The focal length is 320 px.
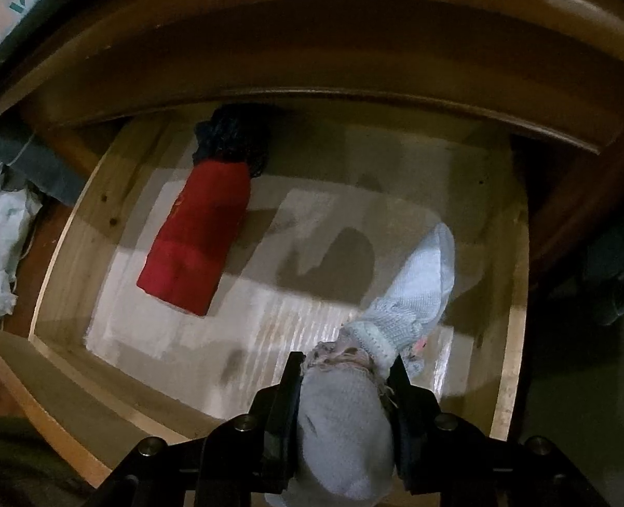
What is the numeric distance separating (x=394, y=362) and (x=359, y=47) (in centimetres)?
11.3

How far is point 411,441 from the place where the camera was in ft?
0.23

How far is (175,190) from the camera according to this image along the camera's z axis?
1.021 ft

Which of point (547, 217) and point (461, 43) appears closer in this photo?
point (461, 43)

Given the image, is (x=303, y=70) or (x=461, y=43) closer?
(x=461, y=43)

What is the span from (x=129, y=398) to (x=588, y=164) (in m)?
0.30

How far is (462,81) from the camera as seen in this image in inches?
3.83

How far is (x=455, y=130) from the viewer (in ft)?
0.82

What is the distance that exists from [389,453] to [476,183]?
9.44 inches

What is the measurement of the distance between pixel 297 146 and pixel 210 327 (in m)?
0.18

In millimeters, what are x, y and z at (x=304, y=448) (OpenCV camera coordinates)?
(-3, 52, 76)

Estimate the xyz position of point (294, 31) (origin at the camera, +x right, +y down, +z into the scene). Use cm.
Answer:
(-0.8, -8.0, 9.6)

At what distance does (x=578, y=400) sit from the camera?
7.11 inches

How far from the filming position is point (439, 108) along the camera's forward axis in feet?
0.38

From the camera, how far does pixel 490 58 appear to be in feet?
0.27

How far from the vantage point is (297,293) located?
240mm

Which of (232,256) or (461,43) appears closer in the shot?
(461,43)

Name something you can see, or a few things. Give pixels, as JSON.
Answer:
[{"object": "open wooden drawer", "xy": [54, 259]}]
